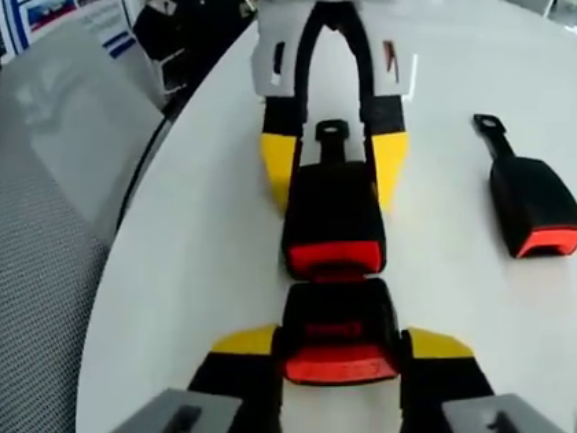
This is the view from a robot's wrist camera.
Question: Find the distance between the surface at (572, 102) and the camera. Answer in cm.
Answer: The surface at (572, 102) sits about 21 centimetres away.

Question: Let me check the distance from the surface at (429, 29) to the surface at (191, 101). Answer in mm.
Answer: Close to 456 millimetres.

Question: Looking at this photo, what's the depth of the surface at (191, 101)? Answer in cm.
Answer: It's 36 centimetres away.

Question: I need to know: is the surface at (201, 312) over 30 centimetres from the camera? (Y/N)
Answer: N

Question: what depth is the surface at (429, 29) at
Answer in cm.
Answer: 43 centimetres or so.

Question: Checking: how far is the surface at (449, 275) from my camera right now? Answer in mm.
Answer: The camera is 136 millimetres from the surface at (449, 275).

